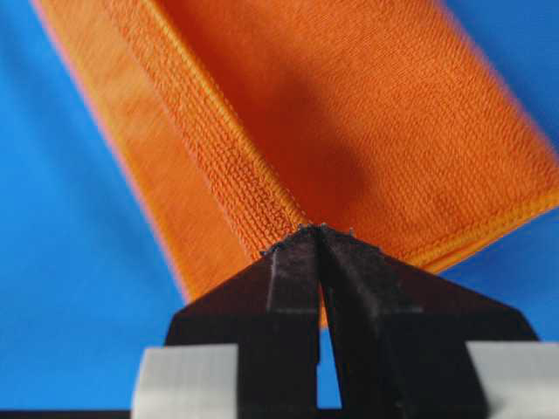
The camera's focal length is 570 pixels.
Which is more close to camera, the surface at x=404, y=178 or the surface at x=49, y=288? the surface at x=404, y=178
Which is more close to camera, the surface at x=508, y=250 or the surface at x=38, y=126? the surface at x=508, y=250
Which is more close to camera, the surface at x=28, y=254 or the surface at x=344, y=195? the surface at x=344, y=195
